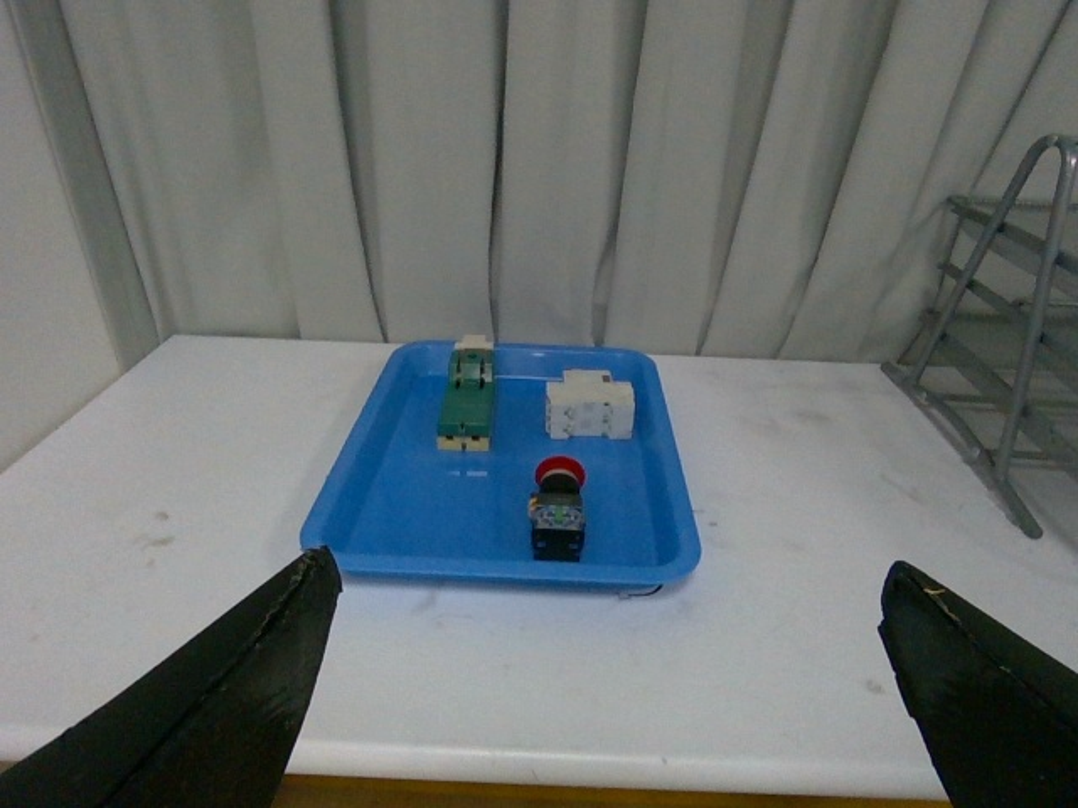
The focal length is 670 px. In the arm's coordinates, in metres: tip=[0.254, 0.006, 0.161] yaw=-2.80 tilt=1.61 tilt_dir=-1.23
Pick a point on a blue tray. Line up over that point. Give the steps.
Blue tray: pixel (406, 507)
Spot straight below the gripper: below the picture
Gap right in the picture ≈ -0.101 m
Gap up in the picture ≈ 0.338 m
Picture right, in the arm's axes = (cos(yaw), sin(yaw)) = (cos(-2.80), sin(-2.80)) = (-0.942, -0.335)
Picture up, in the arm's axes = (-sin(yaw), cos(yaw)) = (0.335, -0.942)
Move = gap right × picture right + gap up × picture up = -0.101 × (-0.942, -0.335) + 0.338 × (0.335, -0.942) = (0.208, -0.285) m
Target = tip + move = (0.254, 0.006) + (0.208, -0.285) = (0.462, -0.279) m
Length of the move = √(0.208² + (-0.285)²) = 0.353 m
Already lined up (within 0.02 m)? 0.353 ≥ 0.02, so no
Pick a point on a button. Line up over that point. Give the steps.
Button: pixel (556, 507)
Spot straight below the gripper: below the picture
Gap right in the picture ≈ 0.011 m
Gap up in the picture ≈ 0.301 m
Picture right, in the arm's axes = (cos(yaw), sin(yaw)) = (cos(-2.80), sin(-2.80)) = (-0.942, -0.335)
Picture up, in the arm's axes = (-sin(yaw), cos(yaw)) = (0.335, -0.942)
Move = gap right × picture right + gap up × picture up = 0.011 × (-0.942, -0.335) + 0.301 × (0.335, -0.942) = (0.090, -0.287) m
Target = tip + move = (0.254, 0.006) + (0.090, -0.287) = (0.344, -0.281) m
Length of the move = √(0.090² + (-0.287)²) = 0.301 m
Already lined up (within 0.02 m)? 0.301 ≥ 0.02, so no
